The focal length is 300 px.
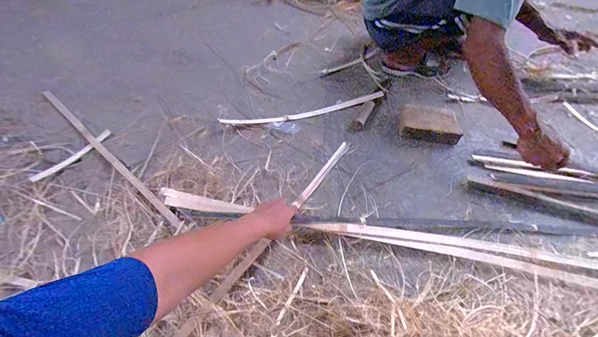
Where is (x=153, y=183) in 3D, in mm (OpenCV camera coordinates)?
(-360, 37, 741)

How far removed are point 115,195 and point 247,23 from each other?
2.884 feet

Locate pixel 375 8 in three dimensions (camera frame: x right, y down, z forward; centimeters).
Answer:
(24.5, -51.2, 95.7)

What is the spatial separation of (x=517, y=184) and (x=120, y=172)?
1044 mm

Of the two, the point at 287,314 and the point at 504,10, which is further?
the point at 504,10

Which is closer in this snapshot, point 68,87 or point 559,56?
point 68,87

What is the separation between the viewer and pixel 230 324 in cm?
56.9

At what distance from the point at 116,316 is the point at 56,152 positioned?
69.6cm

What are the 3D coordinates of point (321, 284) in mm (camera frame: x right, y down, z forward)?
(48, 250, 644)

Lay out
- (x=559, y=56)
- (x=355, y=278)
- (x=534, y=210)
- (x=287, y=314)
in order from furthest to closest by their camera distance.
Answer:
(x=559, y=56) > (x=534, y=210) > (x=355, y=278) > (x=287, y=314)

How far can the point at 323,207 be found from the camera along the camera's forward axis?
754 mm

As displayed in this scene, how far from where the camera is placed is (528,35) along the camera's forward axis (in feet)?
3.557

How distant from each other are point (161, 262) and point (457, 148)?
82.8cm

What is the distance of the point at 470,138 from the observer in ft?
2.950

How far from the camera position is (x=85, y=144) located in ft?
2.695

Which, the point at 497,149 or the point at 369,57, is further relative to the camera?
the point at 369,57

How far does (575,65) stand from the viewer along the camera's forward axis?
42.82 inches

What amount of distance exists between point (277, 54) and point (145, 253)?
905mm

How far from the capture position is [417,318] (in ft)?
1.861

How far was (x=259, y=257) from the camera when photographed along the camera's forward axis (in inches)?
26.18

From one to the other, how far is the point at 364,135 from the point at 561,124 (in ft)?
2.062

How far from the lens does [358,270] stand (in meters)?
0.676

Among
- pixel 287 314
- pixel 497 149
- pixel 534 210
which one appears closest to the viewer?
pixel 287 314
